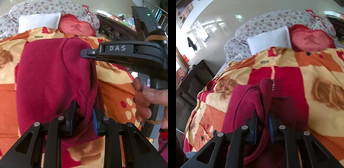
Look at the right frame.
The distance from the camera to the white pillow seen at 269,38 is 60.9 centimeters.
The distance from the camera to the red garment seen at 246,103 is 12.3 centimeters.
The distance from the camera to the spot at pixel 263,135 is 9.5 centimeters.
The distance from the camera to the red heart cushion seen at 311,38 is 47.5 centimeters.
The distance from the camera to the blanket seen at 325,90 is 21.4 centimeters.
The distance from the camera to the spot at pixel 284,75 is 32.5 centimeters.
